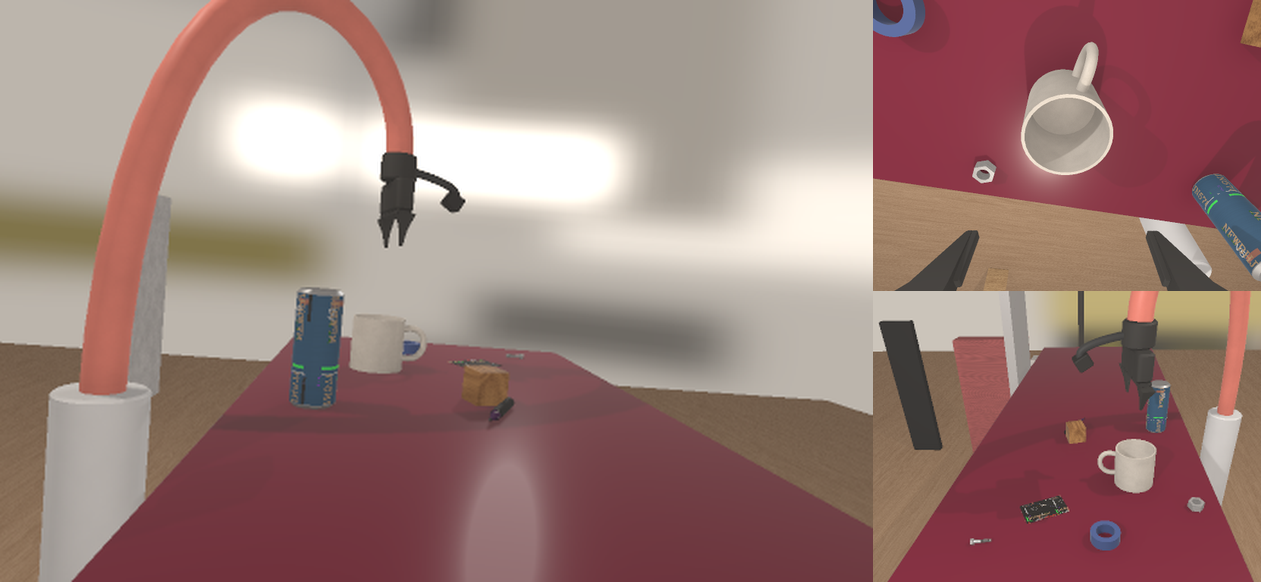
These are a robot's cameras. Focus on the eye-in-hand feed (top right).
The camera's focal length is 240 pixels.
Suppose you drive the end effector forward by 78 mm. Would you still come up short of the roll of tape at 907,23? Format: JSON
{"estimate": true}
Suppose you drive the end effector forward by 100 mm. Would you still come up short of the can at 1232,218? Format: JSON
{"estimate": true}
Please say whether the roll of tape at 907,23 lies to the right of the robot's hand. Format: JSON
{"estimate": false}
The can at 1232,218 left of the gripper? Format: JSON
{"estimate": false}
